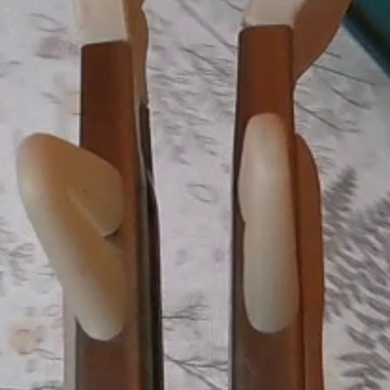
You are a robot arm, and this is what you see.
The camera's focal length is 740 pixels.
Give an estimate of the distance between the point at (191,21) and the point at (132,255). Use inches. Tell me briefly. I get 6.9 inches.
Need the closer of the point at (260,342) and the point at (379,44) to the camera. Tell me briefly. I'd say the point at (260,342).
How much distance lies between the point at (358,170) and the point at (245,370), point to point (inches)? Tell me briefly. I'd say 6.9 inches.
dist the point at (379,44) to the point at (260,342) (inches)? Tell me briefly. 6.8 inches or so.
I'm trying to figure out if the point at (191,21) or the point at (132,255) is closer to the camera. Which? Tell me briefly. The point at (132,255) is the nearer one.
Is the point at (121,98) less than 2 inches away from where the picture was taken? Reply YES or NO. NO.
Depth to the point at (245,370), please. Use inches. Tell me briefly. It's 3.2 inches away.
